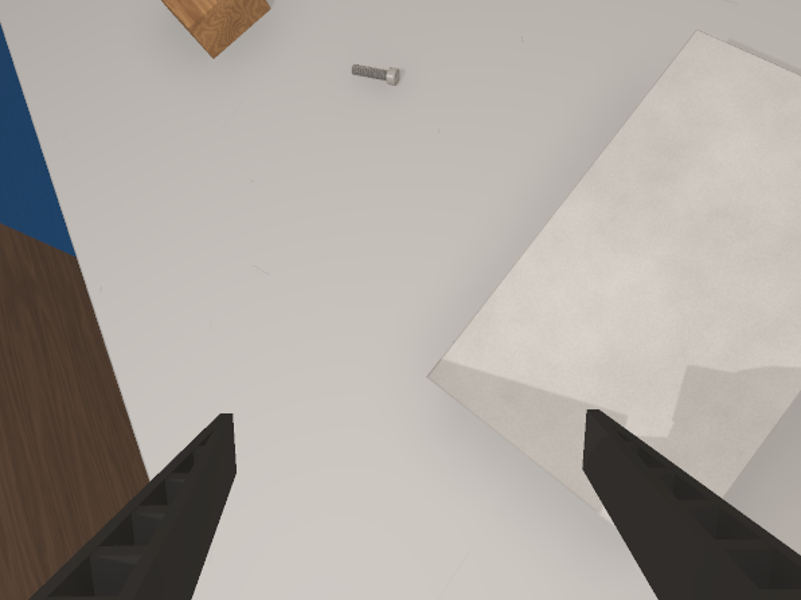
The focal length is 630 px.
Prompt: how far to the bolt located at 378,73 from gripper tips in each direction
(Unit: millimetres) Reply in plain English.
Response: Getting the fingertips onto the bolt located at 378,73 requires moving 6 mm left, 112 mm up and 209 mm forward.

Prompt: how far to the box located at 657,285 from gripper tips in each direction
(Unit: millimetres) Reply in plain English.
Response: Getting the fingertips onto the box located at 657,285 requires moving 100 mm right, 24 mm up and 79 mm forward.

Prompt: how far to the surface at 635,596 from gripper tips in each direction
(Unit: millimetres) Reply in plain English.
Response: Getting the fingertips onto the surface at 635,596 requires moving 97 mm right, 103 mm down and 64 mm forward.

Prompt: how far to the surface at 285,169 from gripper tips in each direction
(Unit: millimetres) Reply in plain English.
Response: Getting the fingertips onto the surface at 285,169 requires moving 58 mm left, 60 mm up and 204 mm forward.

